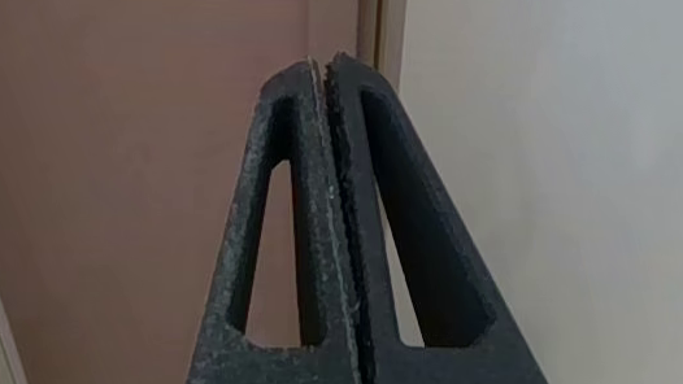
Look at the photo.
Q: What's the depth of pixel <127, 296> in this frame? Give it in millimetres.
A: 753 millimetres
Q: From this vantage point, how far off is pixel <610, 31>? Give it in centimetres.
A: 57.1 centimetres
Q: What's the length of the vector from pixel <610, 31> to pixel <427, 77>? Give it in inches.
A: 4.8 inches
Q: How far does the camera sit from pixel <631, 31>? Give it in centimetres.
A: 57.4 centimetres
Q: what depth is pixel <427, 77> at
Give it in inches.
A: 22.4 inches
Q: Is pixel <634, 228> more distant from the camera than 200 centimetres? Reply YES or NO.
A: NO
